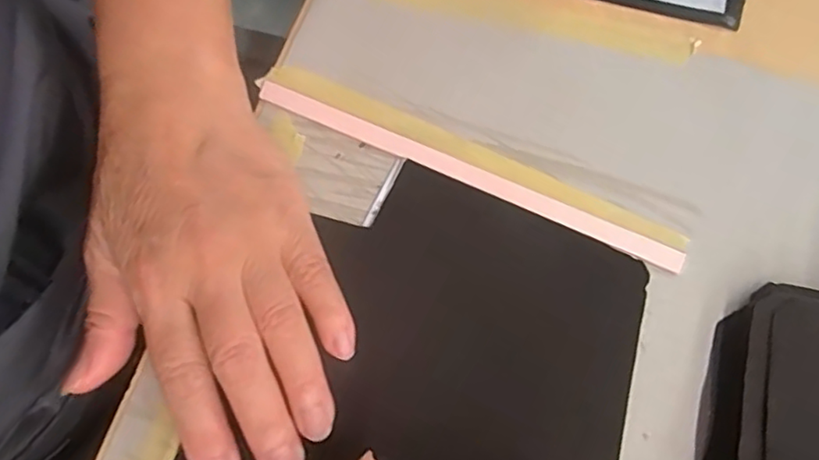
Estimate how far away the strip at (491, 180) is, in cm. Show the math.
Edge pixels: (264, 78), (684, 254)
Physical size ≈ 21.6 cm
Size in the image = √((684 − 264)² + (254 − 78)²) = 455 px
Focal length ≈ 620 px
Depth = focal length × physical size ÷ size in the image = 620 × 21.6 ÷ 455 = 29.4 cm
